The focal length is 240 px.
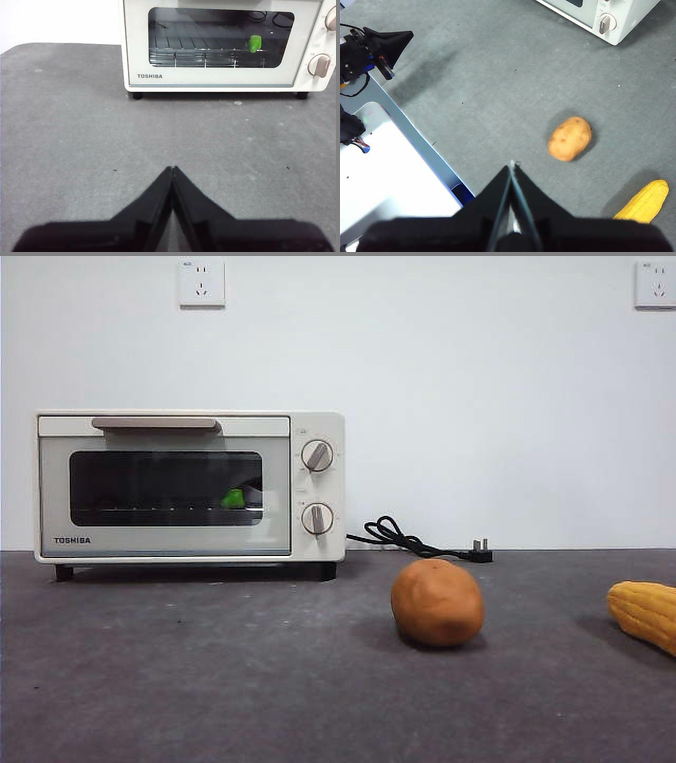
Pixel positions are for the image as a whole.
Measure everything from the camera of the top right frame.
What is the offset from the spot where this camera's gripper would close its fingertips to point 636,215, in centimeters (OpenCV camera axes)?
(19.3, 11.5, 23.7)

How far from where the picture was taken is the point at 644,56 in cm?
51.5

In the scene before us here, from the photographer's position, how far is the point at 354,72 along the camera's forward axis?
1.514 ft

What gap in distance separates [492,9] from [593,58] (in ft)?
0.981

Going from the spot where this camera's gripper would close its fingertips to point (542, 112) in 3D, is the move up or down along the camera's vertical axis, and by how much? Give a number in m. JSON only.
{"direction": "up", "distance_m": 0.053}

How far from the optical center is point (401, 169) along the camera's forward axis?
1.647 ft

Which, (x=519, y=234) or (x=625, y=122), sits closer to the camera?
(x=519, y=234)

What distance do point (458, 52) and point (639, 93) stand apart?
0.425 metres

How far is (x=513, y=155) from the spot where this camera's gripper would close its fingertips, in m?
0.349

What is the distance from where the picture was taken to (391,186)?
19.30 inches

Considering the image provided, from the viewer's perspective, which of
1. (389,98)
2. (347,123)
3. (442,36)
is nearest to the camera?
(347,123)

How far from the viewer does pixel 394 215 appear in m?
0.468

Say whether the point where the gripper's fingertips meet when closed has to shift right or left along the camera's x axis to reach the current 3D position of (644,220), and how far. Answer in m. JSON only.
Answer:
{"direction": "right", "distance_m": 0.205}

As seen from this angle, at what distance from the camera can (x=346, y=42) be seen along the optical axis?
43.5 centimetres

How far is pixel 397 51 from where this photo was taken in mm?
512

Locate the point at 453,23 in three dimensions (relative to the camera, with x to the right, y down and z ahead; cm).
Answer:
(-15.5, -27.0, 63.1)

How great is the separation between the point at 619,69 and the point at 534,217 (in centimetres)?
51.1

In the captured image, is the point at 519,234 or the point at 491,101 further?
the point at 491,101

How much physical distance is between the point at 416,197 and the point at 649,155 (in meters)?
0.457

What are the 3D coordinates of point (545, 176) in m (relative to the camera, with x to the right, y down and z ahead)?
(0.063, 0.100, 0.457)

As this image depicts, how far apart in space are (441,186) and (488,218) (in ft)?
1.439

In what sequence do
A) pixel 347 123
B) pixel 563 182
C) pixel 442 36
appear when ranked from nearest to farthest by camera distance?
1. pixel 563 182
2. pixel 347 123
3. pixel 442 36

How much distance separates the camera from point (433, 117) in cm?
53.7

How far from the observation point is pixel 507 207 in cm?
11.1

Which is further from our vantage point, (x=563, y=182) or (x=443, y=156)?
(x=443, y=156)

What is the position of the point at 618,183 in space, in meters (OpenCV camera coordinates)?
(0.194, 0.107, 0.434)

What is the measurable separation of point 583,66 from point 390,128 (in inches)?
17.99
